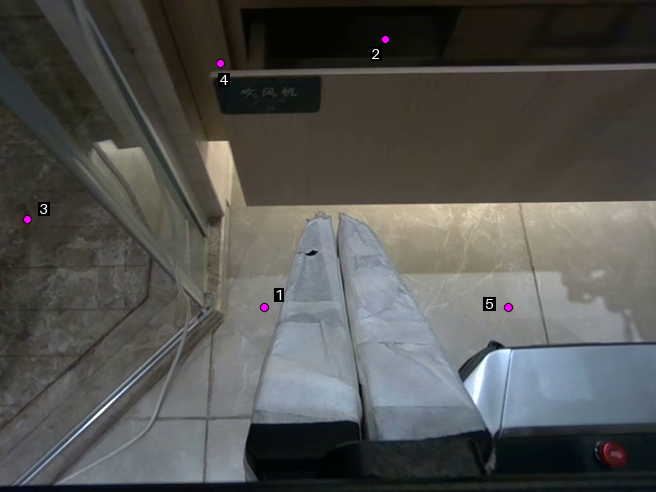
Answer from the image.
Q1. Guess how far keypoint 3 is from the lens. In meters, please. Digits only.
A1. 0.745

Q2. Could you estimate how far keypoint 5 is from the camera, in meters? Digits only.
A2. 0.756

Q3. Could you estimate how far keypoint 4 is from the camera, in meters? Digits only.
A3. 0.488

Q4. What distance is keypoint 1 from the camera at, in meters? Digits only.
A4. 0.733

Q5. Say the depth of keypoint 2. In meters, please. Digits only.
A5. 0.480

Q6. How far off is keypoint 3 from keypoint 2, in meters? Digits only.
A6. 0.686

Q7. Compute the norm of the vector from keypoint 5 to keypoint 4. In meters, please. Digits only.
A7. 0.590

